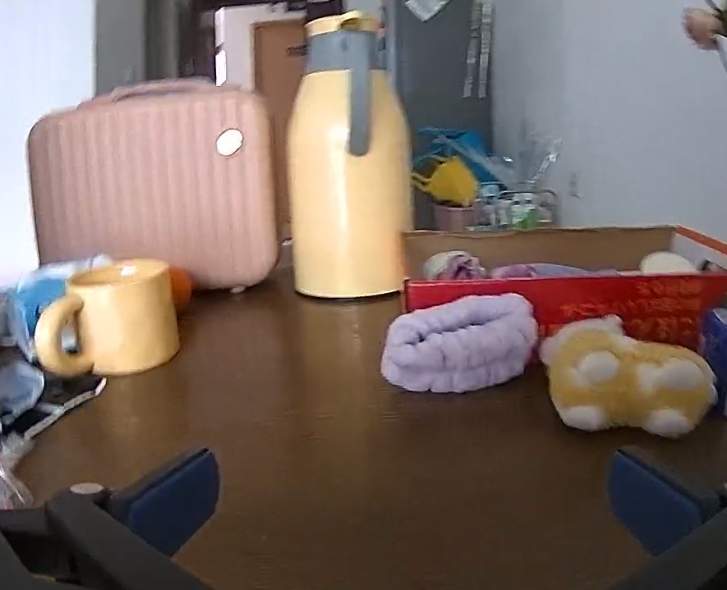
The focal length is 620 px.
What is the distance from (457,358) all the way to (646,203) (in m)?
1.401

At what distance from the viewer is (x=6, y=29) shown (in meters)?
2.488

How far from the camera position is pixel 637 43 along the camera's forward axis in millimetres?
1488

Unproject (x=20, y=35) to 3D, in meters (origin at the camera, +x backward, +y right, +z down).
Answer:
(-2.506, -1.726, -1.272)

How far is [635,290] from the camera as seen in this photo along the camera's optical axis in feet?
1.443

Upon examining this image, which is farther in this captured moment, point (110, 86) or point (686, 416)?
point (110, 86)

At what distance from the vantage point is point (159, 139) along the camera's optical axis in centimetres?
65.4

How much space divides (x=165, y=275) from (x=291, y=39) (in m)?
4.949

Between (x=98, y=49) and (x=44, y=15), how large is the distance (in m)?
0.353

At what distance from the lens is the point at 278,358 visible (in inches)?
20.17

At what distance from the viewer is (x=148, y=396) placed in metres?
0.447

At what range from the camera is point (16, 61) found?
2536 mm

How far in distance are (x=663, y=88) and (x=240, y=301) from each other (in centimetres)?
128.1

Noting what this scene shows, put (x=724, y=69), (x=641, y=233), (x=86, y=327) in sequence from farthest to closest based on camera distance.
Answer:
(x=724, y=69), (x=641, y=233), (x=86, y=327)

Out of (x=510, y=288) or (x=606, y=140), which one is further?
(x=606, y=140)

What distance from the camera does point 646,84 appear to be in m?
1.476

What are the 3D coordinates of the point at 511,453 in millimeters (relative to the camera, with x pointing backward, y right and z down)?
(-340, 85, 92)

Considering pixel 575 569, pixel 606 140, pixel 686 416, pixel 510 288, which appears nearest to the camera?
pixel 575 569

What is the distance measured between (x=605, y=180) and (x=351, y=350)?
5.143ft

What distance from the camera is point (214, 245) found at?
693mm

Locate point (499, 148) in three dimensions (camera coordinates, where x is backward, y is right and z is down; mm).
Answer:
(-3137, 709, -781)

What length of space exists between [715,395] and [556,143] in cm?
208.1

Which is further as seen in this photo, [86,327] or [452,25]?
[452,25]
